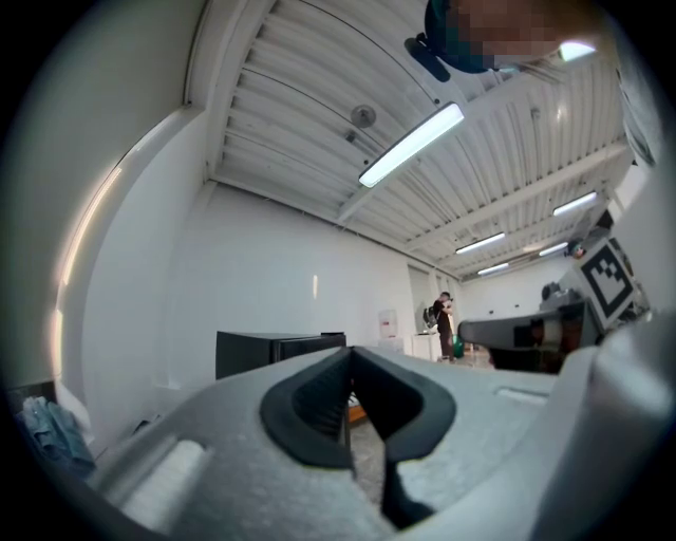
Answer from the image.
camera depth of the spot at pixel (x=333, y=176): 1.9 meters
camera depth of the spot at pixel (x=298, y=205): 2.1 meters
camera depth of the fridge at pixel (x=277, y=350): 0.4 meters
